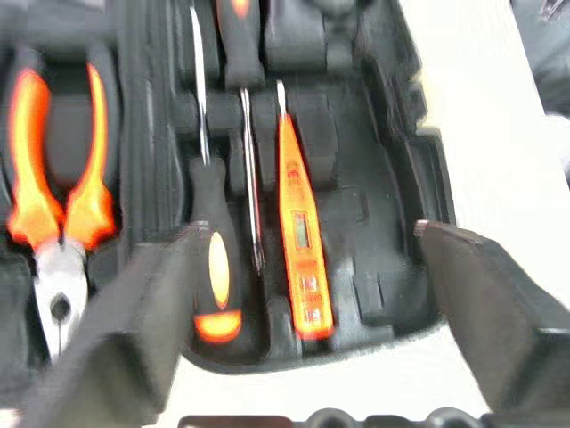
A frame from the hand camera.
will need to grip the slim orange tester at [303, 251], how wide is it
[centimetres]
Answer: 1.7
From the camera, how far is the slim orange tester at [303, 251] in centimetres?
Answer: 15.7
